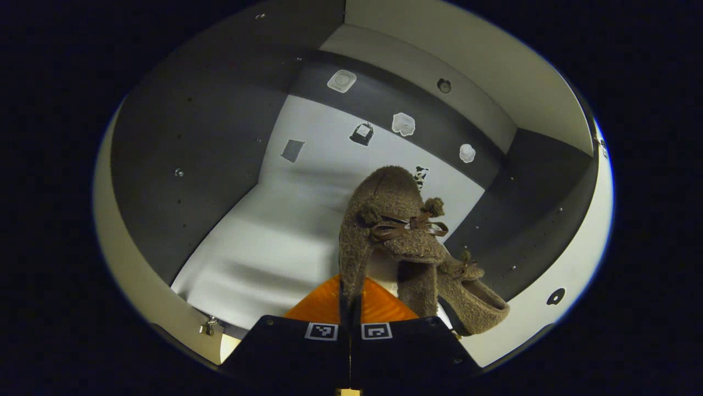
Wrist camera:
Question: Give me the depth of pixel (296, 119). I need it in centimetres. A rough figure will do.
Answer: 24 cm

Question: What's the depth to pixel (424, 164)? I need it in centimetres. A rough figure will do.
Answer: 30 cm

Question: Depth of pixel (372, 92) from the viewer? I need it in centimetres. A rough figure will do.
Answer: 23 cm

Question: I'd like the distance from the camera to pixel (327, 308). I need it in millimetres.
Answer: 82 mm

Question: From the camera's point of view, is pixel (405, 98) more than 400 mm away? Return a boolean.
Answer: False

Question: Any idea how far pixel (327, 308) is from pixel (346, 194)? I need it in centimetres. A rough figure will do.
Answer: 26 cm

